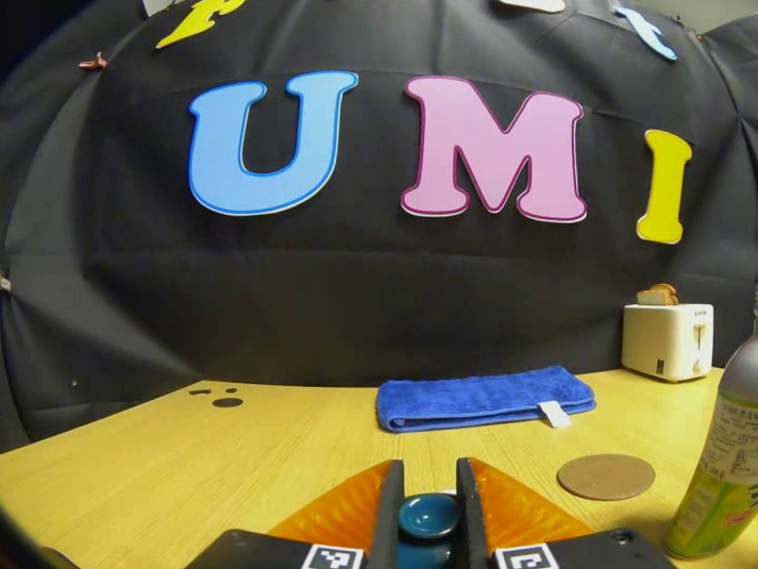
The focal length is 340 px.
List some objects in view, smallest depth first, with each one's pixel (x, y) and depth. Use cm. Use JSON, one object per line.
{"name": "brown round coaster", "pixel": [596, 477], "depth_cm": 25.5}
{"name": "blue towel", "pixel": [400, 405], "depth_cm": 47.7}
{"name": "blue letter U", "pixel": [219, 179], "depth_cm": 49.9}
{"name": "pink letter M", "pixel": [456, 119], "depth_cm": 53.4}
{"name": "white toaster", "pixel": [669, 342], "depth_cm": 53.5}
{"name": "yellow letter I", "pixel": [659, 222], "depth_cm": 63.1}

